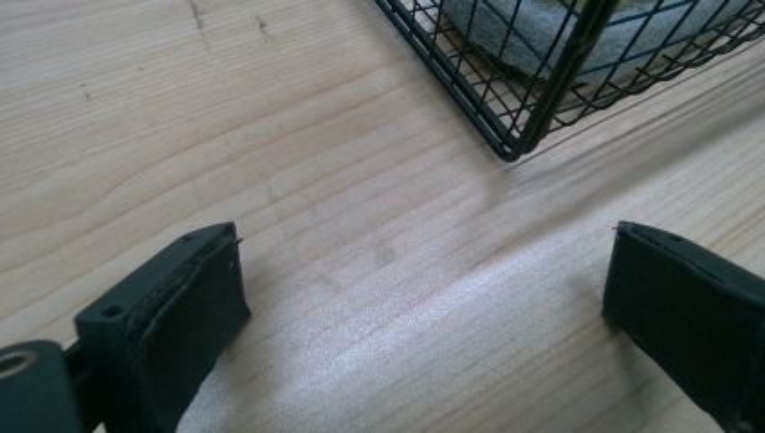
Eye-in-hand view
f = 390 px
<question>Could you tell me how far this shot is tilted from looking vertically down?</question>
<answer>27 deg</answer>
